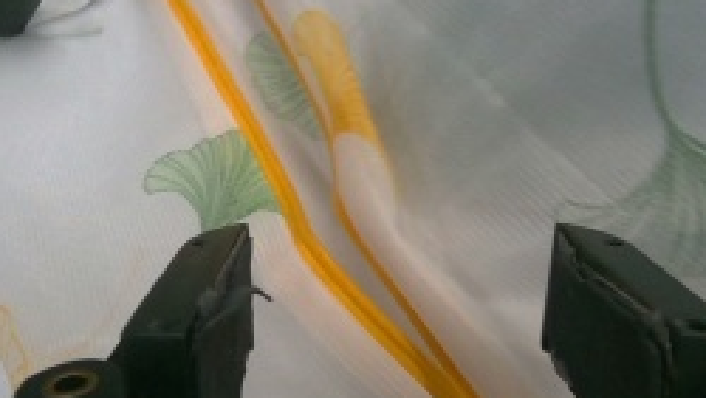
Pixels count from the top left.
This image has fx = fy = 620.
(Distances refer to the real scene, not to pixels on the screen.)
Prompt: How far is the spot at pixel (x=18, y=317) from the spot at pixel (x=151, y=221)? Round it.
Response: 4 cm

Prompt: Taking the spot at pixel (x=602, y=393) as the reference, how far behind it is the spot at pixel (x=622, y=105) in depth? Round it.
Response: 5 cm

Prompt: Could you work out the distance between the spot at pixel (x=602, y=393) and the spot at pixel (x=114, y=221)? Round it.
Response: 13 cm

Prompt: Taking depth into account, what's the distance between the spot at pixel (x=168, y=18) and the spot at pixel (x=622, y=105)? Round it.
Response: 14 cm

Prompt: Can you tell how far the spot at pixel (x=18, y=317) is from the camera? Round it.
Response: 16 cm

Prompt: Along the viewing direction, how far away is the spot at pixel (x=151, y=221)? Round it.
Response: 17 cm

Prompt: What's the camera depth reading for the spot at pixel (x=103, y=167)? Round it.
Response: 18 cm

